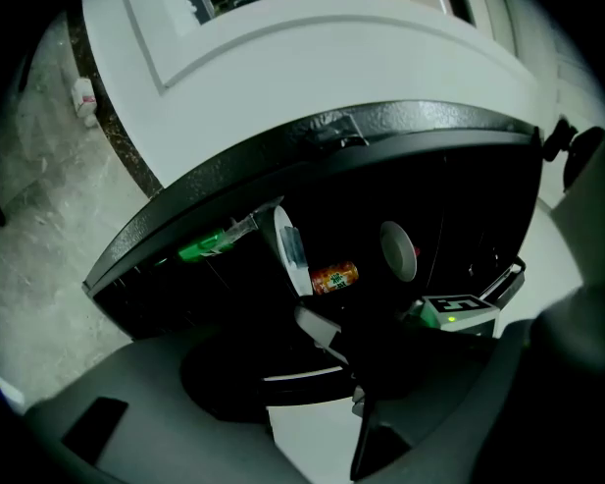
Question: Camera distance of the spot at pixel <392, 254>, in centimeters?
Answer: The camera is 31.5 centimeters from the spot at pixel <392, 254>.

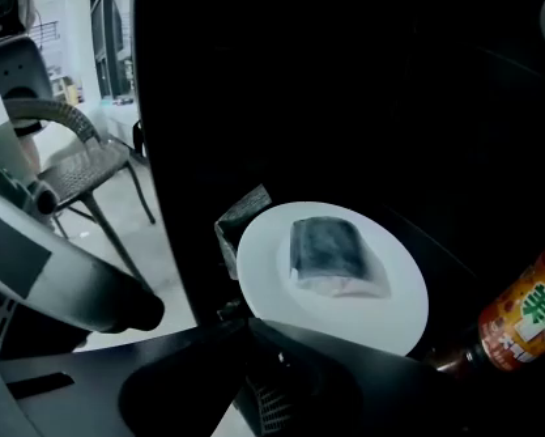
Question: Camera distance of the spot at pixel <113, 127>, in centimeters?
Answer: The camera is 128.3 centimeters from the spot at pixel <113, 127>.

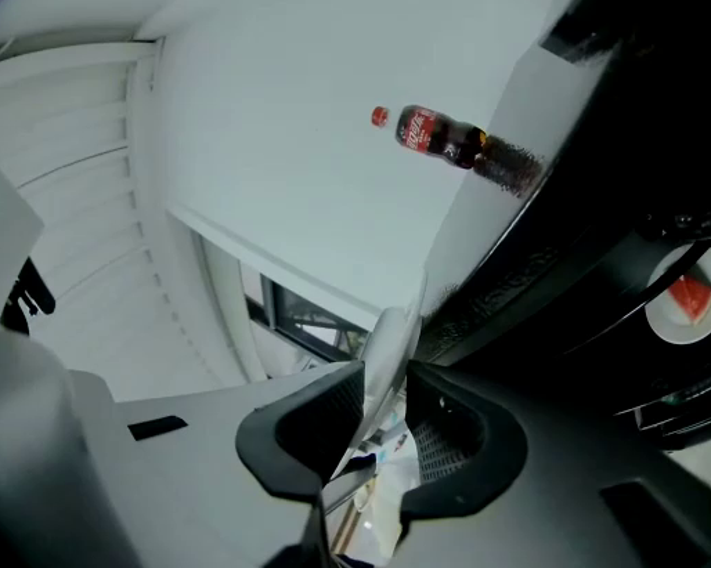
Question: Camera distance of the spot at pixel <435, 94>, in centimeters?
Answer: The camera is 29.5 centimeters from the spot at pixel <435, 94>.

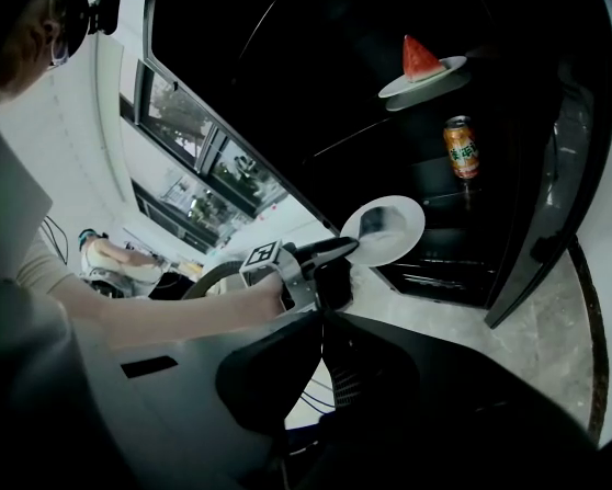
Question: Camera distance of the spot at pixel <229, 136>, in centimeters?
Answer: The camera is 23.8 centimeters from the spot at pixel <229, 136>.

